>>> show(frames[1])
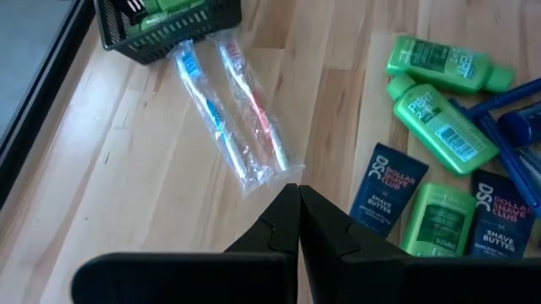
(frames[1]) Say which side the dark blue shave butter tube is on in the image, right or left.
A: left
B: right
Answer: B
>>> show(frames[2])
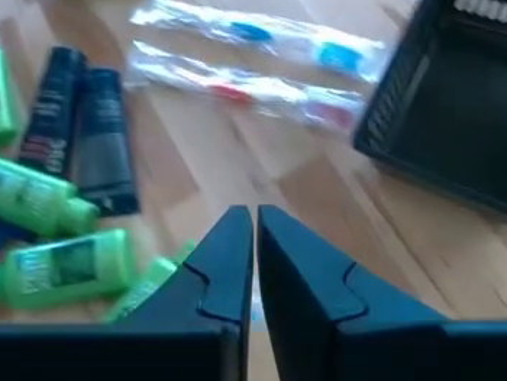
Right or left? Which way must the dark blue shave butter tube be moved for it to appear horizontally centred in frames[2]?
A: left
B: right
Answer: B
